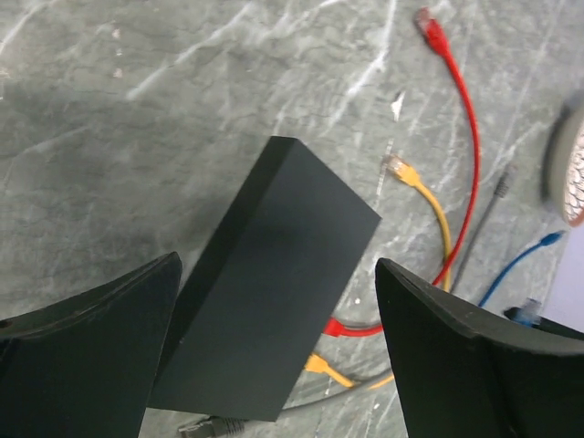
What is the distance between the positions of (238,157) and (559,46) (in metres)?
0.466

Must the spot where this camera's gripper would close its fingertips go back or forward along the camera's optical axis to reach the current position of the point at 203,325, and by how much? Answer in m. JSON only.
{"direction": "forward", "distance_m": 0.035}

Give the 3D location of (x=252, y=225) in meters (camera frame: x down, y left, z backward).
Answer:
(0.002, 0.020, -0.189)

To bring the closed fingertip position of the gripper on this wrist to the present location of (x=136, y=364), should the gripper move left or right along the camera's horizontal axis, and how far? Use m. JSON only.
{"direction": "left", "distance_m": 0.041}

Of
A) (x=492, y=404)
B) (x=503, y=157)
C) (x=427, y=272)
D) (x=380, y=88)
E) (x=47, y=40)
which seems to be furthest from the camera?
(x=503, y=157)

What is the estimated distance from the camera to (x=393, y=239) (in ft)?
1.035

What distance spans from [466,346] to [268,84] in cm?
17.5

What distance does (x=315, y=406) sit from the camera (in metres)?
0.302

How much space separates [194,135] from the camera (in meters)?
0.184

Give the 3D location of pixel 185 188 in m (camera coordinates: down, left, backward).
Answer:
(-0.017, 0.055, -0.188)

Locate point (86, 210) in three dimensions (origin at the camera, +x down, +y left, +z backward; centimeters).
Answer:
(-0.5, 9.3, -16.2)

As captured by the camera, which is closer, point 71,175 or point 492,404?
point 492,404

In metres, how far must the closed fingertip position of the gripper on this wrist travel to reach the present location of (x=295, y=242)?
0.062

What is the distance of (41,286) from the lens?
15.8 centimetres

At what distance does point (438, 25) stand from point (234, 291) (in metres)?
0.251

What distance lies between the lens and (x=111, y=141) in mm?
161

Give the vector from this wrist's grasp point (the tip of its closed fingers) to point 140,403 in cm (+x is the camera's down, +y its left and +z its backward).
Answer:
(4.1, 4.2, 3.6)

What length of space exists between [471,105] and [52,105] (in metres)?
0.330

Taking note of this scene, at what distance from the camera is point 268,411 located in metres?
0.232

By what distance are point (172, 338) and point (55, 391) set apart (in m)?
0.116

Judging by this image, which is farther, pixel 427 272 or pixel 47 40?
pixel 427 272

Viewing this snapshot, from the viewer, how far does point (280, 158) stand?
0.195 meters

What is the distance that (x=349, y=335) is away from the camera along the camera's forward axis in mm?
286

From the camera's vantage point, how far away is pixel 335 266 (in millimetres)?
238

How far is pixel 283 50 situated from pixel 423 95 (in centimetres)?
14.5

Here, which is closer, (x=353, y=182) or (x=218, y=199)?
(x=218, y=199)

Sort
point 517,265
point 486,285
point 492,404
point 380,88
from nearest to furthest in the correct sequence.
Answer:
point 492,404 < point 380,88 < point 486,285 < point 517,265
